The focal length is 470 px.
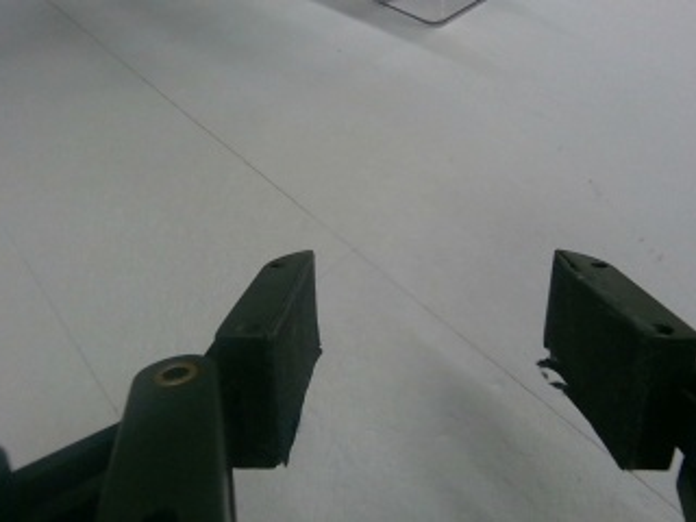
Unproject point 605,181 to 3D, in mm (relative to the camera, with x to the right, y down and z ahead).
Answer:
(103, -32, 181)

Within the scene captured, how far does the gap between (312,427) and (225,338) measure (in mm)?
78

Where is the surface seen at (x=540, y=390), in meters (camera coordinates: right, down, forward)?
(0.058, 0.039, 0.137)

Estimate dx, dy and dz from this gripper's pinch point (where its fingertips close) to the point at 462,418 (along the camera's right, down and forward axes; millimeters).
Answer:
(14, 40, 25)

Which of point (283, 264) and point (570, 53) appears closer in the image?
point (283, 264)

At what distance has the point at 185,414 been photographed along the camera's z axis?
0.205ft

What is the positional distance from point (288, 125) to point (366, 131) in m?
0.038

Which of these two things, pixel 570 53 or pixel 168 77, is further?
pixel 168 77

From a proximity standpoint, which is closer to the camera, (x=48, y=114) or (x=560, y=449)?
(x=560, y=449)

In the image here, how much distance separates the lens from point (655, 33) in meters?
0.235

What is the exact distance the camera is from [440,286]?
0.535 feet

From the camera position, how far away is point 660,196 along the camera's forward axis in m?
0.173

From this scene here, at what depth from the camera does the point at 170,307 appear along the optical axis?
6.85 inches

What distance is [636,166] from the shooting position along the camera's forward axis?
0.183 metres

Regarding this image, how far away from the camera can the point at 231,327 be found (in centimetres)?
7.6

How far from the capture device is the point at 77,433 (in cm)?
15.1

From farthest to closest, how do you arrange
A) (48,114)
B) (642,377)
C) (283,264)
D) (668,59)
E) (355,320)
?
(48,114) > (668,59) > (355,320) > (283,264) > (642,377)

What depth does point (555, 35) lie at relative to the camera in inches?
9.62

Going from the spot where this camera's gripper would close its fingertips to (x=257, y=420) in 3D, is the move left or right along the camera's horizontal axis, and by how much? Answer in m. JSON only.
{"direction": "left", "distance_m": 0.033}

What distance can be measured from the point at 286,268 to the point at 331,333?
0.222 feet

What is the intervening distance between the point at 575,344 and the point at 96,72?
11.42 inches

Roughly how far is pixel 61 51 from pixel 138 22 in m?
0.047

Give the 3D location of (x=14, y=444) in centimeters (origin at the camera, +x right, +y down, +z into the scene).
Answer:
(-10.0, 5.6, 15.2)

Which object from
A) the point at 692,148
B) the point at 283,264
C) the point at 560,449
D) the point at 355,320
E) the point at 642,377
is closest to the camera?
the point at 642,377

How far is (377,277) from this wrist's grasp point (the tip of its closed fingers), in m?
0.058

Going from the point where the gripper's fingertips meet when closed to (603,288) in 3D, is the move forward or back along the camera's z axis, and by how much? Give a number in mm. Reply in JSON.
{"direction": "back", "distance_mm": 32}

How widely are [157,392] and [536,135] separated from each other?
0.188 meters
